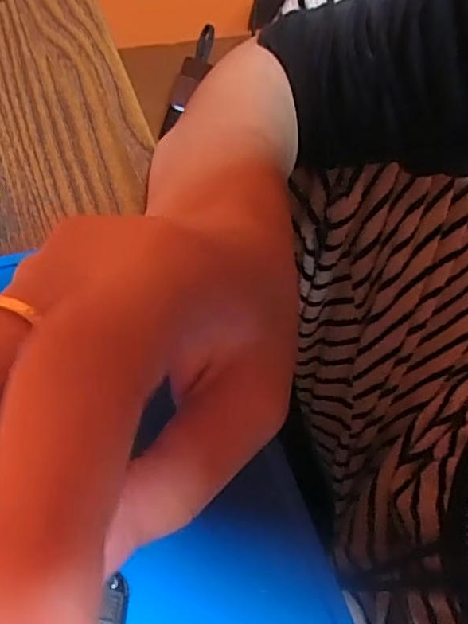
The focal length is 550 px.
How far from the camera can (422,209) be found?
0.380 metres

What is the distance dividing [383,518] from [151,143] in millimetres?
281

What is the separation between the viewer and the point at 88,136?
271 mm

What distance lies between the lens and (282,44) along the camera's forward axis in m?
0.314

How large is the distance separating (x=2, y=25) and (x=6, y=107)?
71 millimetres

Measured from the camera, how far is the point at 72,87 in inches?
11.37

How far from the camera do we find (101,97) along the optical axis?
11.38 inches

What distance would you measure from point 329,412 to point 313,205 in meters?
0.172

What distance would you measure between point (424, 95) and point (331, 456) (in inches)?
11.93

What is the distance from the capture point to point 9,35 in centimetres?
30.6

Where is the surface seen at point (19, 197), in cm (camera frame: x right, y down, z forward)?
(-9.7, -5.0, 24.0)

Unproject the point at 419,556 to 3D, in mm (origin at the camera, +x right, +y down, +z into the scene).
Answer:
(111, 154, 355)

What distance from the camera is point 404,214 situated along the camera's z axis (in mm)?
380

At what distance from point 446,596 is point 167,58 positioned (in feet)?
2.666

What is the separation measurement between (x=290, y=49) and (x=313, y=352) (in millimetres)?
226

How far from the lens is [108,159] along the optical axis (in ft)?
0.864

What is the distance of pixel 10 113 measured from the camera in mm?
271

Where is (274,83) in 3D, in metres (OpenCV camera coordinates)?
(0.016, -0.110, 0.293)
